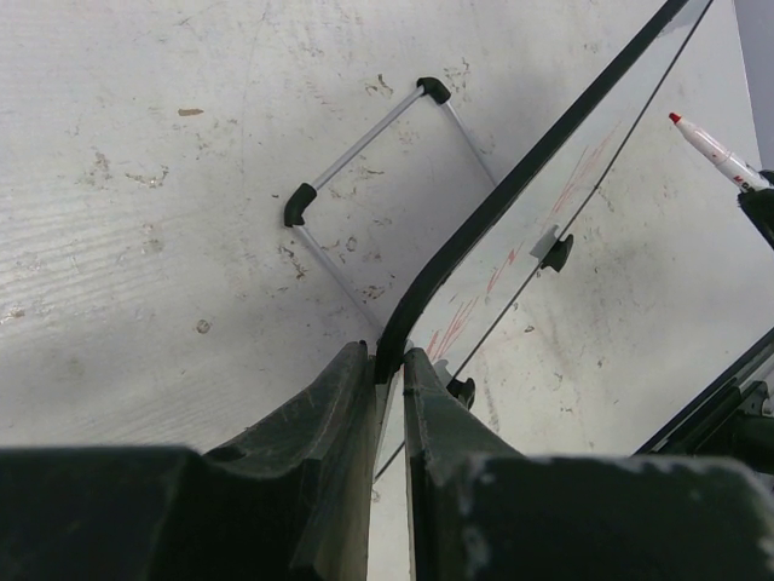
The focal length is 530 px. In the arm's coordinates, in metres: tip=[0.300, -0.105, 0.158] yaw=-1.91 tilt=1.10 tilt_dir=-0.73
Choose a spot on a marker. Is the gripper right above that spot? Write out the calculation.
Marker: at (729, 164)
Going straight down, the gripper lands at: (224, 348)
Offset right in the image ≈ 0.185 m
Offset up in the image ≈ 0.090 m
Image right, in the arm's axes = (cos(yaw), sin(yaw)) = (cos(-1.91), sin(-1.91)) = (-0.333, -0.943)
Image up, in the arm's axes = (-sin(yaw), cos(yaw)) = (0.943, -0.333)
Move = offset right × image right + offset up × image up = 0.185 × (-0.333, -0.943) + 0.090 × (0.943, -0.333) = (0.023, -0.204) m
New position = tip + move = (0.300, -0.105) + (0.023, -0.204) = (0.323, -0.309) m
Distance to move = √(0.023² + (-0.204)²) = 0.205 m
Lined up (within 0.02 m)? 0.205 ≥ 0.02, so no
